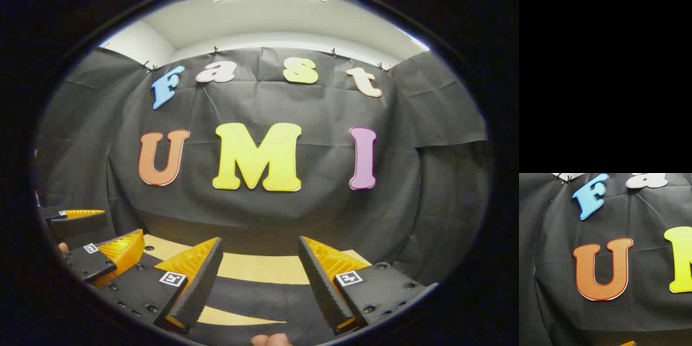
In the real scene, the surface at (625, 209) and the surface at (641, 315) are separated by 57 centimeters, point to point.
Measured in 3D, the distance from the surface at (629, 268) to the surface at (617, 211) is 35 centimeters.
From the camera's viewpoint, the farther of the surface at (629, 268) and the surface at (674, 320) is the surface at (629, 268).
